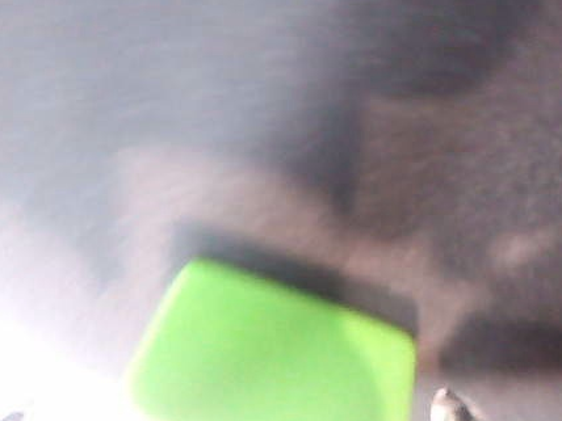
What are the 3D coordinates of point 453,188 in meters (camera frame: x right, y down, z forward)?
(0.023, -0.003, 0.080)

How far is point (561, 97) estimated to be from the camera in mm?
66

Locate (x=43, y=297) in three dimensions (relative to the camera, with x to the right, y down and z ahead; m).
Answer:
(-0.051, 0.019, 0.133)

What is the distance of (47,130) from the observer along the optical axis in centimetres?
9.5

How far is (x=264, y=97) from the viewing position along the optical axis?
78mm

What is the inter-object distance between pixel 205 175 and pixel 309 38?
0.031 meters

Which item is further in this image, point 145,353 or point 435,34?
point 145,353

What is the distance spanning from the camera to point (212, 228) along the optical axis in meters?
0.101

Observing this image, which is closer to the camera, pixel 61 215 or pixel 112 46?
pixel 112 46

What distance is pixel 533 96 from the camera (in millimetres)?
67

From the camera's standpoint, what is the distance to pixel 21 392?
0.176 metres

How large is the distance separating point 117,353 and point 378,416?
7.3 centimetres

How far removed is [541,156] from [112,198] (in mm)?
68

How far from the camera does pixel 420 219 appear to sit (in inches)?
3.38

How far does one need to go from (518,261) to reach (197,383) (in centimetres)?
5.0

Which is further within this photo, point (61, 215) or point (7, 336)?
point (7, 336)

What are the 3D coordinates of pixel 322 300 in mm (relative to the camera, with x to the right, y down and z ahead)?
(7, 16, 104)

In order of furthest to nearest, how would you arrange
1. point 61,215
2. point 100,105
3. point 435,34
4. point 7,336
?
point 7,336, point 61,215, point 100,105, point 435,34

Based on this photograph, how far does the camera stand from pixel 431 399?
118 millimetres

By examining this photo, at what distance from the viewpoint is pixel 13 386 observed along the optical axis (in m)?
0.174

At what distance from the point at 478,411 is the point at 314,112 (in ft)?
0.240

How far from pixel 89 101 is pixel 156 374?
42 millimetres

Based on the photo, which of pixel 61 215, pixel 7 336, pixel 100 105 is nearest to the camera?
pixel 100 105
